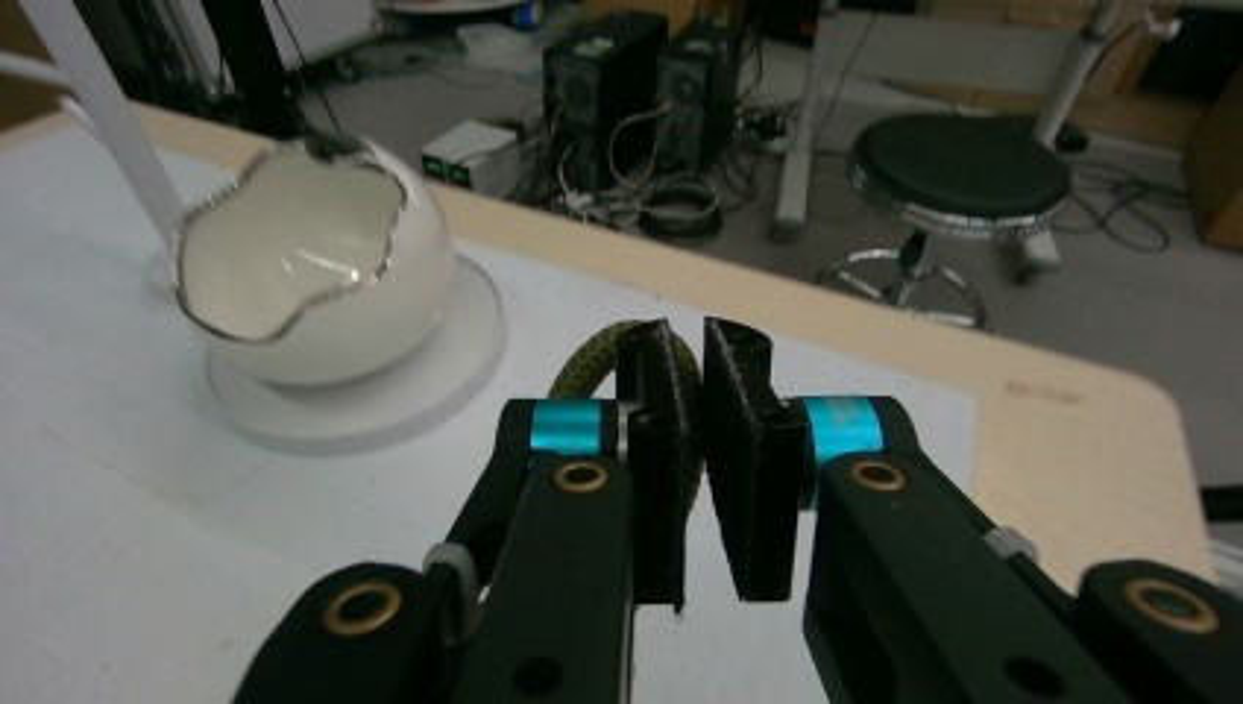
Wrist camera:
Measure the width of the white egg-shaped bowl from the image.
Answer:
0.121 metres
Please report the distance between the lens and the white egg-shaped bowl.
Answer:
0.355 metres
